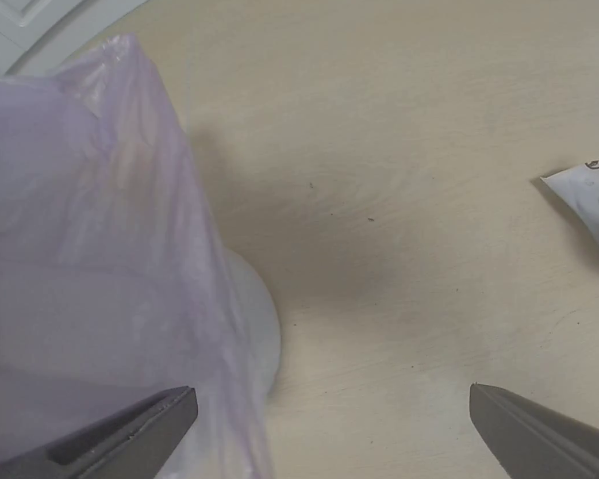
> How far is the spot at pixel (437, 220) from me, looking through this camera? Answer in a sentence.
The distance from the camera to the spot at pixel (437, 220) comes out to 24 cm.
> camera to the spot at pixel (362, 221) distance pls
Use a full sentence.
From where the picture was taken, the spot at pixel (362, 221) is about 26 cm away.
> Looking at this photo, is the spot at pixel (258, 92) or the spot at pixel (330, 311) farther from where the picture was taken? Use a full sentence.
Of the pair the spot at pixel (258, 92) and the spot at pixel (330, 311), the one farther out is the spot at pixel (258, 92).
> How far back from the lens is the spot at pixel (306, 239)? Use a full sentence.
The distance between the lens and the spot at pixel (306, 239) is 27 cm.
